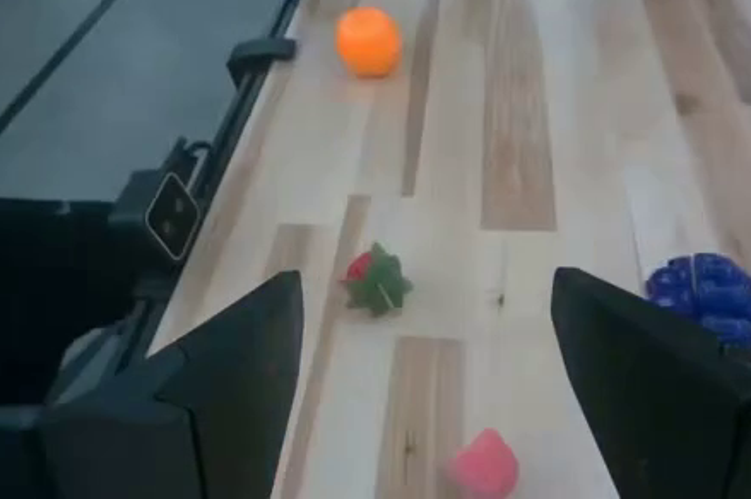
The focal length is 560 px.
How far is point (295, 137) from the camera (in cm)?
42.7
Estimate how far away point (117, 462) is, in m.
0.044
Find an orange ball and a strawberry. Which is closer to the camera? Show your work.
Orange ball: at (366, 41), depth ≈ 43.7 cm
Strawberry: at (375, 281), depth ≈ 30.0 cm
Comparison: 30.0 < 43.7
Closer to the camera: strawberry
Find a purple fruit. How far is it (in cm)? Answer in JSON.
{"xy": [705, 294], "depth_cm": 25.0}
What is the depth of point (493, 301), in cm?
31.1
